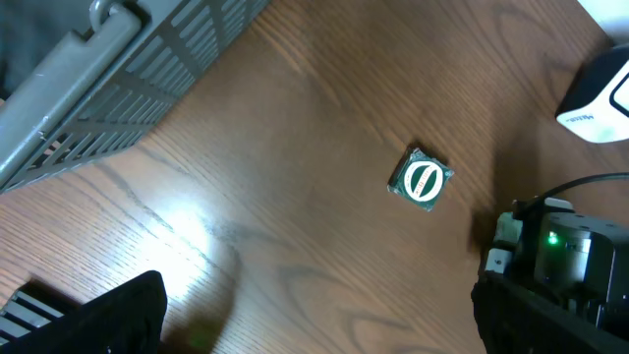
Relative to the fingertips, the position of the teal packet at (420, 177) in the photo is higher.
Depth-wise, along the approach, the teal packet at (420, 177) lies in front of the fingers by 300 mm.
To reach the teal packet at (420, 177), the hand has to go right.
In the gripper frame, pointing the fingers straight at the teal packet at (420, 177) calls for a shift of 134 mm right and 109 mm down.
